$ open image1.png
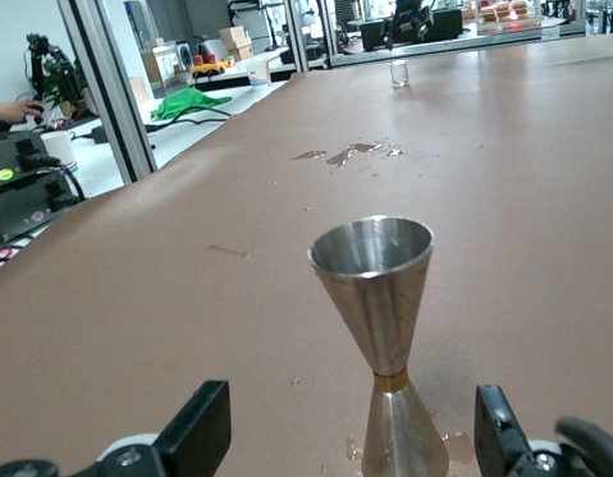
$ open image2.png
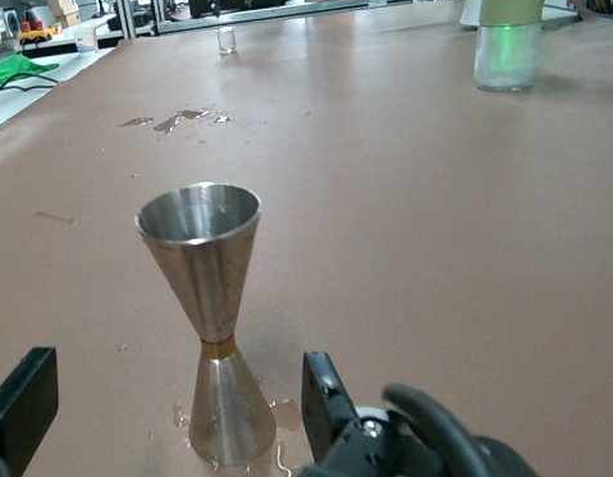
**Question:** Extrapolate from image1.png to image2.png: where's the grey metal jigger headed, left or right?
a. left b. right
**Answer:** a. left

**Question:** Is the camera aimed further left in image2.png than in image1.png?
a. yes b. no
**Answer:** b. no

